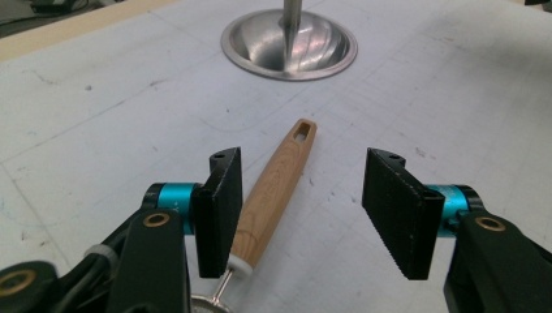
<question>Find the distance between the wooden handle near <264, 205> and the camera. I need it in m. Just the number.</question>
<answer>0.162</answer>
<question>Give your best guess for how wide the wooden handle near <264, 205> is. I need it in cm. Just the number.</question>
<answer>2.2</answer>
